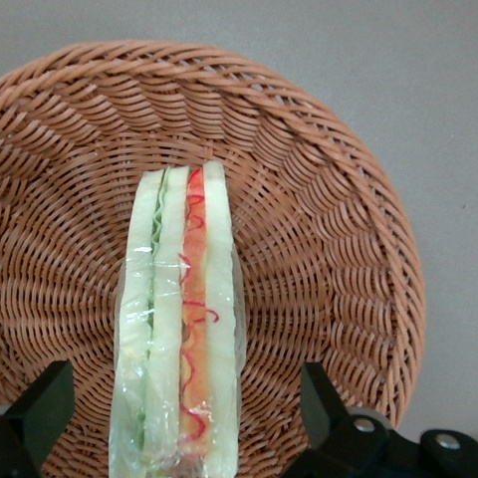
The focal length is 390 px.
Is the gripper's aim off the basket at (316, 199) by no more than 4.7 cm?
=> no
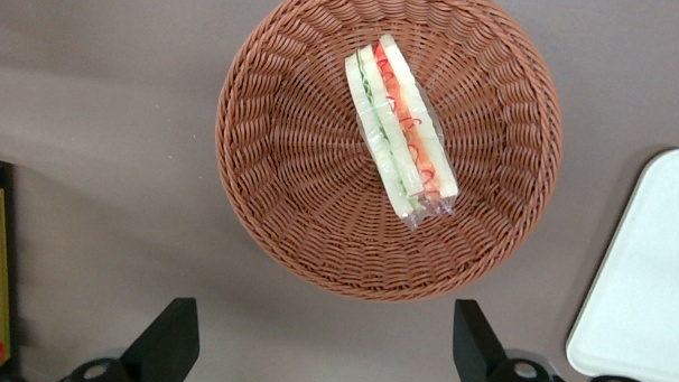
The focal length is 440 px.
Is the gripper's aim off the sandwich at (401, 128) by no more than 3.6 cm?
=> no
